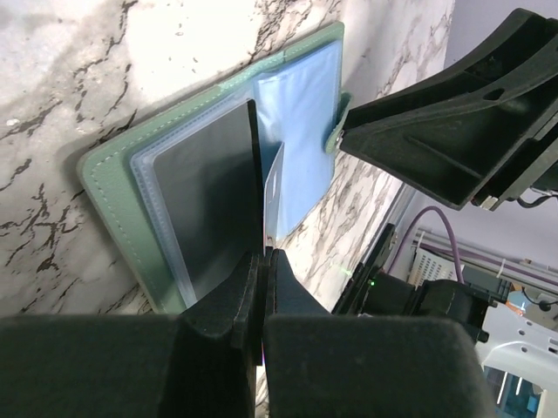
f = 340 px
How far away from the viewer does point (x=2, y=324) sit? [centimetres] 3.3 cm
How far away from the viewer does point (x=216, y=365) sit? [centimetres] 5.0 cm
How far away from the viewer does point (x=236, y=405) sit? [centimetres] 7.2 cm
How far away from the viewer does point (x=147, y=139) sit? [centimetres] 10.6 cm
